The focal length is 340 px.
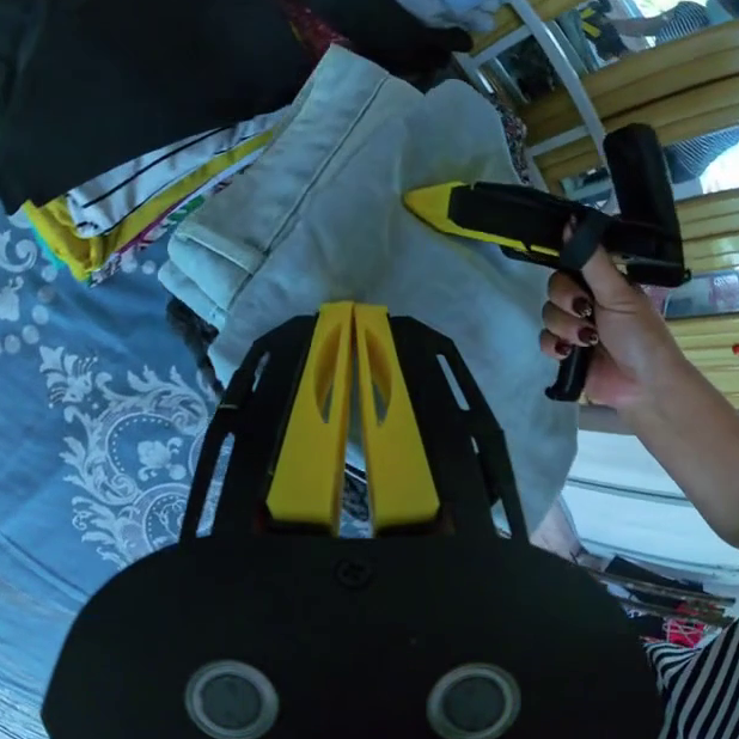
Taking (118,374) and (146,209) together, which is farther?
(118,374)

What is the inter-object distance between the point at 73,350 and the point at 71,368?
0.021 meters

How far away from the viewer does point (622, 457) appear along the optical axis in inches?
58.81

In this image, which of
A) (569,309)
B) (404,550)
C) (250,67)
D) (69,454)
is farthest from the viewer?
(69,454)

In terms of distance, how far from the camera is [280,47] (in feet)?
0.741

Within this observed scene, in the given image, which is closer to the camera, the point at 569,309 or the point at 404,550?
the point at 404,550

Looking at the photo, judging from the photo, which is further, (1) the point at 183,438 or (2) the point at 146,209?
(1) the point at 183,438

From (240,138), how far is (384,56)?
0.248 metres

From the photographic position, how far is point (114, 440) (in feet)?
1.059

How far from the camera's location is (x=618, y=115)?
55.4 cm

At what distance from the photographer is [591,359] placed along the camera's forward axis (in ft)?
0.585

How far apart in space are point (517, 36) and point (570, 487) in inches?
98.45

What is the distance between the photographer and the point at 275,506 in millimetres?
66

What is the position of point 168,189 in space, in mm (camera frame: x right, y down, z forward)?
(-187, -160, 244)

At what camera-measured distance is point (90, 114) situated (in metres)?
0.146

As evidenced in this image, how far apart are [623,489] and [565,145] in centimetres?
203.3

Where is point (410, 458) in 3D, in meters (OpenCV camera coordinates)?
(0.010, 0.021, 0.077)

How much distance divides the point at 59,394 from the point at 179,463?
168 millimetres

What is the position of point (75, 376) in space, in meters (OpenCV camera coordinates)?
(-0.330, 0.021, 0.293)

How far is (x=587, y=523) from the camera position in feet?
7.938

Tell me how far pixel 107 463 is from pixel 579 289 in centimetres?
47.7

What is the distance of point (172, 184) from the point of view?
0.793 feet

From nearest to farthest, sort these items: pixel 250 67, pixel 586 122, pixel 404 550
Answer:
1. pixel 404 550
2. pixel 250 67
3. pixel 586 122
